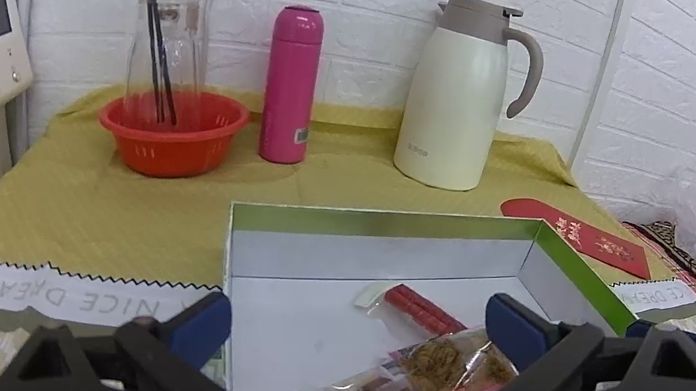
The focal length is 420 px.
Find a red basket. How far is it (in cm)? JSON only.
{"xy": [149, 152], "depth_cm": 41.3}
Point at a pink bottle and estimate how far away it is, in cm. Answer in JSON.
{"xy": [294, 47], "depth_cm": 48.3}
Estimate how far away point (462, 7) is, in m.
0.50
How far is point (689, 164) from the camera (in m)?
0.85
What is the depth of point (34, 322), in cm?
21.9
